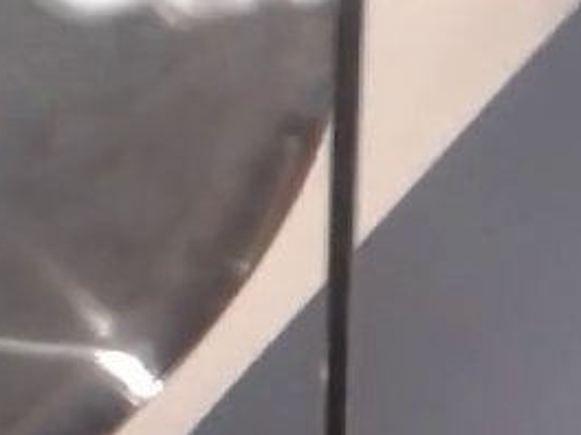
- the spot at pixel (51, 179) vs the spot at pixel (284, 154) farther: The spot at pixel (284, 154)
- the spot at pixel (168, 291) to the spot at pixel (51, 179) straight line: 7.6 cm
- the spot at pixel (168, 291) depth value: 30.8 cm
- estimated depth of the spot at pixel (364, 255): 46.2 cm
